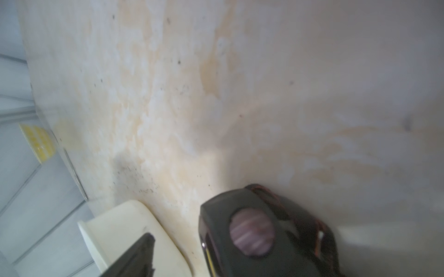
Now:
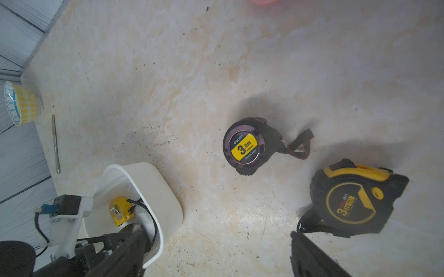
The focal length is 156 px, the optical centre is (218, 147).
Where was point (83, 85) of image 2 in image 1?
[66, 117]
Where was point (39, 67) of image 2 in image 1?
[38, 101]
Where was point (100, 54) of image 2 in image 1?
[61, 80]
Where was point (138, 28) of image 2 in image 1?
[70, 31]
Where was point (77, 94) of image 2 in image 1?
[67, 127]
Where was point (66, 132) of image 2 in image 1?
[77, 164]
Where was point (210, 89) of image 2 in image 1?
[177, 116]
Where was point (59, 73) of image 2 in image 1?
[49, 106]
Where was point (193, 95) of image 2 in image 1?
[158, 126]
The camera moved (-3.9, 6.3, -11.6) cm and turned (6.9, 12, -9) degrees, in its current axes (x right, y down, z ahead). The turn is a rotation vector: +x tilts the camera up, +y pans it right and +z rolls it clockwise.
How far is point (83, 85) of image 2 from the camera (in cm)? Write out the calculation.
Match in image 1: (66, 117)
Lens distortion: small
Corrected for the turn = (66, 117) rotated by (-6.9, -12, 9) degrees = (-1, 99)
Parallax in x = -1 - 83 = -84 px
Pixels from centre = -1 - 218 = -219 px
Depth = (focal length * move right - pixels from centre * move ahead) / parallax = (156 * (-3.9) - (-219) * (-11.6)) / (-84) = (-608.4 - 2540.4) / (-84) = -3148.8 / (-84) = 37.5 cm
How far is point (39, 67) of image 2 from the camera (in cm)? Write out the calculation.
Match in image 1: (38, 101)
Lens distortion: small, but non-square pixels can throw off triangulation
Estimated depth: about 45.6 cm
